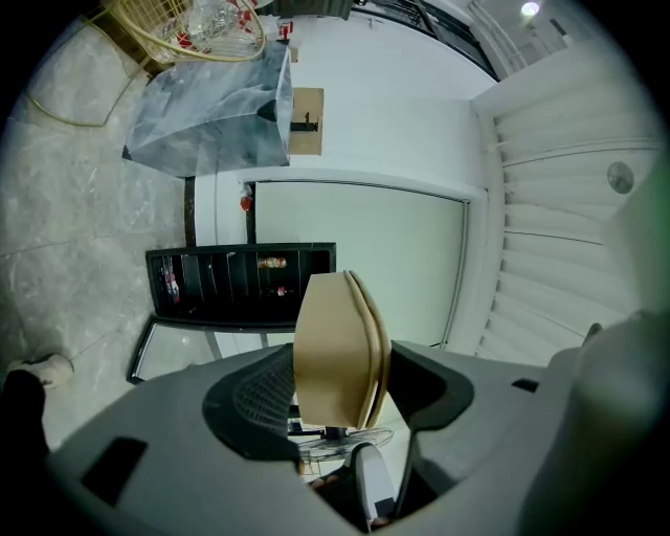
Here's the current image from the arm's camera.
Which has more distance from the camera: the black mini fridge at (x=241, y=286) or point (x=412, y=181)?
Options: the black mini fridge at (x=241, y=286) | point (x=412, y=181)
point (x=412, y=181)
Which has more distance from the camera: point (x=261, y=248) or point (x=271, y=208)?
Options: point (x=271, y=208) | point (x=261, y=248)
point (x=271, y=208)
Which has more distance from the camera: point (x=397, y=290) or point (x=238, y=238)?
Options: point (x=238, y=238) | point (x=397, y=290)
point (x=397, y=290)
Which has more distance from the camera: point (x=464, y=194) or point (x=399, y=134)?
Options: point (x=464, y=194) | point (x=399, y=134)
point (x=464, y=194)
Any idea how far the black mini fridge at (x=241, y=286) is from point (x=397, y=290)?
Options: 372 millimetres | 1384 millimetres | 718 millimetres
1384 millimetres
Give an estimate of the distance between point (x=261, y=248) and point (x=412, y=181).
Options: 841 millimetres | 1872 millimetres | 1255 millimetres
1255 millimetres
